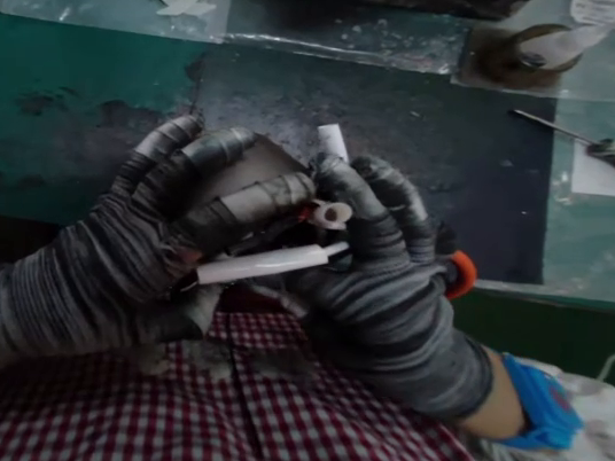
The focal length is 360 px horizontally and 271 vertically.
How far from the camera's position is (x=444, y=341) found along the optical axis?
0.746ft

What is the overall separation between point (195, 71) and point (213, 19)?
2.31 inches

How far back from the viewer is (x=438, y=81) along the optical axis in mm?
337

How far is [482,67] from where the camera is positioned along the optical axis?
343 mm

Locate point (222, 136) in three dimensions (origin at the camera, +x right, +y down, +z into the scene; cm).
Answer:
(-3.6, -5.8, 16.3)

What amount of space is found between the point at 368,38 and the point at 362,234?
0.242 metres

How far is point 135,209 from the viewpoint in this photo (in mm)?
154

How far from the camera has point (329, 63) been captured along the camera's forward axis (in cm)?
30.2

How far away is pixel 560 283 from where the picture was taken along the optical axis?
0.404 meters

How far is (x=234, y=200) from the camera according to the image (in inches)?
5.92

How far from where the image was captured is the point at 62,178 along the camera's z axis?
24.4 centimetres

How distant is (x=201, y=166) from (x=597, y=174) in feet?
1.195

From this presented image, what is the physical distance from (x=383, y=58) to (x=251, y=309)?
30.5 cm

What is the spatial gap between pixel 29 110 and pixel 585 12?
19.07 inches

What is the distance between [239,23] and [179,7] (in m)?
0.053

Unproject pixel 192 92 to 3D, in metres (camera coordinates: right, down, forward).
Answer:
(-0.086, -0.149, 0.267)

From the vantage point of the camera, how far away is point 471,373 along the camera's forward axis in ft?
0.790

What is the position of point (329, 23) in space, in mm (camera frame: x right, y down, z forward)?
(25, -228, 292)
